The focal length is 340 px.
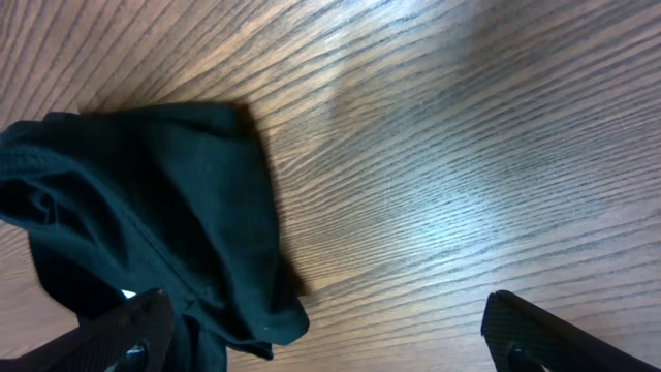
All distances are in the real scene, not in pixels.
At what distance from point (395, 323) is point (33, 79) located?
12.22 inches

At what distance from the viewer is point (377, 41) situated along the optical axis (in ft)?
0.506

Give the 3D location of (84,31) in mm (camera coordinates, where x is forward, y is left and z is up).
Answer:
(199, 146, 92)

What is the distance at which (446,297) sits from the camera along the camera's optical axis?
21.9 cm

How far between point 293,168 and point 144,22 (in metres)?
0.116

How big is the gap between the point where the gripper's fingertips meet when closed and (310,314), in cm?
19.1

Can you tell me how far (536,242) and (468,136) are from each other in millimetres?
73

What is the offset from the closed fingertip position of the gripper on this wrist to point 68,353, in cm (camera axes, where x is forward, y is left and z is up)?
(-3.6, 4.6, 0.5)

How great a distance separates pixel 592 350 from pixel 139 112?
0.224 m

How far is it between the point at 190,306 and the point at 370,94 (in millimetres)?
157

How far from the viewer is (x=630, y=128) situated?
141 millimetres

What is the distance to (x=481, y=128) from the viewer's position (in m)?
0.160

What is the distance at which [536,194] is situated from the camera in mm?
168

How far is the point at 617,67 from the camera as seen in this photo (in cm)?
13.3

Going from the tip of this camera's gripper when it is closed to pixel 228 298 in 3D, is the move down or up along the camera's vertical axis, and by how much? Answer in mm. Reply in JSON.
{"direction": "down", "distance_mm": 33}

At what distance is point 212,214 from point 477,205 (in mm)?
142

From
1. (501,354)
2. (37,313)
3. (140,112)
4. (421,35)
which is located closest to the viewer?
(501,354)

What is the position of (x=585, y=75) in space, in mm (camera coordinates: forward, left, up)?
(137, -106, 45)

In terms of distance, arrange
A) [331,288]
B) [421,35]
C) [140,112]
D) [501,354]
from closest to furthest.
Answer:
[501,354] < [421,35] < [140,112] < [331,288]

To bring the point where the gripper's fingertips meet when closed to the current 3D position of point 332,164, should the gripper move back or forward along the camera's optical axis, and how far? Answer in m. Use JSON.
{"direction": "forward", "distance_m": 0.100}

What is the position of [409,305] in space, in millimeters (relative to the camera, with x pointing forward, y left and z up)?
(233, -57, -84)

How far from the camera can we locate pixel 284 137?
19.5cm

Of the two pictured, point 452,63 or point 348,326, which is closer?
point 452,63

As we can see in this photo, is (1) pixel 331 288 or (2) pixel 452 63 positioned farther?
(1) pixel 331 288

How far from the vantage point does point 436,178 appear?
0.179 metres

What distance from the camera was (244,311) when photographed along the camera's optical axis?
209 mm

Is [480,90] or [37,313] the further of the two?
[37,313]
